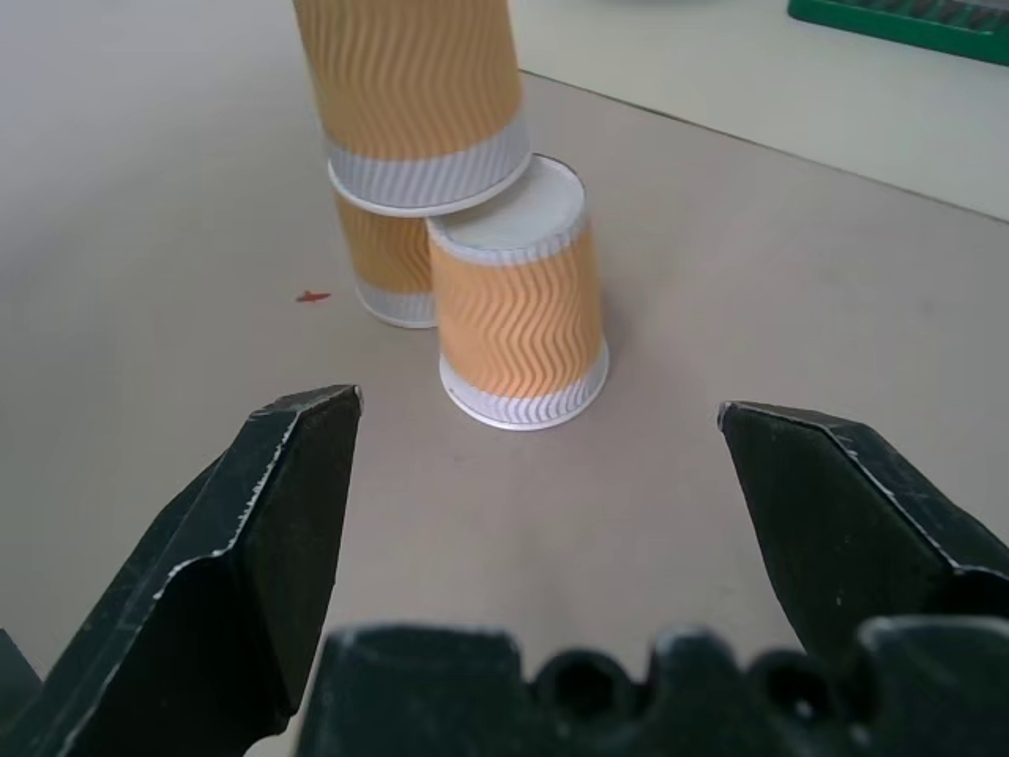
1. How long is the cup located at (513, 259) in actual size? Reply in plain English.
It comes to about 9.3 centimetres.
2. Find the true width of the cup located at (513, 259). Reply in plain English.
My estimate is 5.9 centimetres.
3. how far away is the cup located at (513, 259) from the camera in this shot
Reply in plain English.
Maybe 19.9 centimetres.
